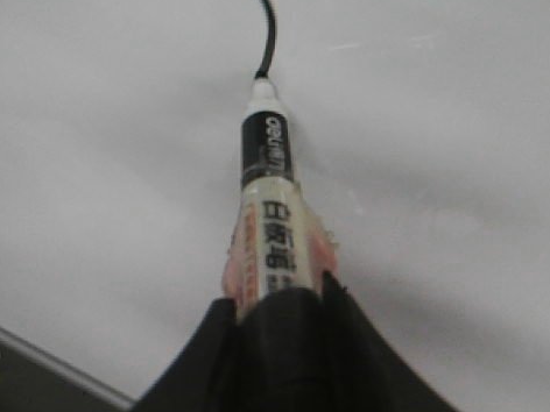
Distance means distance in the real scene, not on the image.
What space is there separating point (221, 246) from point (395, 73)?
10.3 centimetres

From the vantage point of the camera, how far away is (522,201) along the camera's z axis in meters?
0.176

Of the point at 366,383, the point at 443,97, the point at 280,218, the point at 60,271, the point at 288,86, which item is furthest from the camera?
the point at 60,271

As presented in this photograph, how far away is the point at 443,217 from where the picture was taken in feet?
0.617

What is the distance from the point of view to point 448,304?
208 mm

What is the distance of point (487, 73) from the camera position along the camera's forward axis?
0.575 ft

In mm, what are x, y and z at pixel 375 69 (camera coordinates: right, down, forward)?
(33, -45, 187)

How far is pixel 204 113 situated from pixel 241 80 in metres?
0.020

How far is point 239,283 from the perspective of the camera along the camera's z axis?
0.420 ft

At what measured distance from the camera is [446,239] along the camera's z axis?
0.629ft

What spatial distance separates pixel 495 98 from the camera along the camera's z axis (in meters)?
0.174

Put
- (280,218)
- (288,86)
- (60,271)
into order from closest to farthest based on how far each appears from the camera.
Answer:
(280,218)
(288,86)
(60,271)

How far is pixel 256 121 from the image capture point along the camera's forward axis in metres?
0.167

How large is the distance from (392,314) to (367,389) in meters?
0.150

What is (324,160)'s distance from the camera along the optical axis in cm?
20.2

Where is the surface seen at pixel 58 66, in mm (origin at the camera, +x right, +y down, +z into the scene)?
(-90, -58, 237)

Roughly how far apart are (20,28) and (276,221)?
6.55 inches

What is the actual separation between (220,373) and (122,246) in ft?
0.645

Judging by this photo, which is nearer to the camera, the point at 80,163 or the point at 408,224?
the point at 408,224

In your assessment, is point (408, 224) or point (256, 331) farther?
point (408, 224)

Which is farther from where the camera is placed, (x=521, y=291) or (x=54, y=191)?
(x=54, y=191)

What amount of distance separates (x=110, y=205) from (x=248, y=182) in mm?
125

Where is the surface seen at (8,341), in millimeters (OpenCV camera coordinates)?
(-172, 87, 377)
